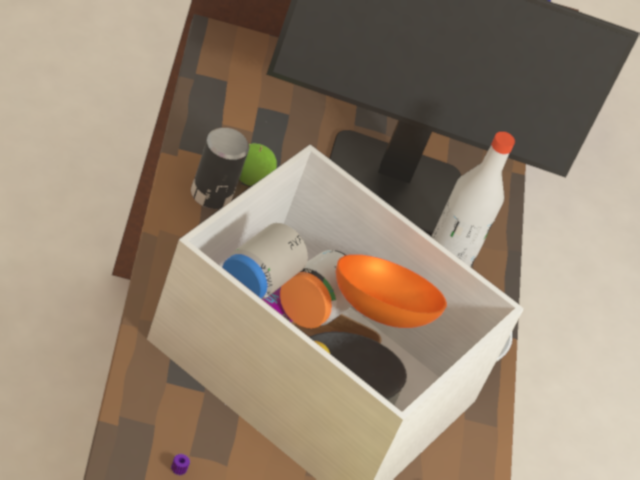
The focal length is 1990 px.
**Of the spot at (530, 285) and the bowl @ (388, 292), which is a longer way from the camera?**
The spot at (530, 285).

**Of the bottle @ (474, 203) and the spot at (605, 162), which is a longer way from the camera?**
The spot at (605, 162).

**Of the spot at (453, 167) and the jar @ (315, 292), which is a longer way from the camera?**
The spot at (453, 167).

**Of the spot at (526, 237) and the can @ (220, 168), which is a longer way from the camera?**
The spot at (526, 237).

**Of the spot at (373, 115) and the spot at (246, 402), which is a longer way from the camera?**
The spot at (373, 115).

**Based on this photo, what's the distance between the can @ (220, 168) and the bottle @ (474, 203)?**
0.39 m.

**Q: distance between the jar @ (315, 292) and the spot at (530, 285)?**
1.44 m.

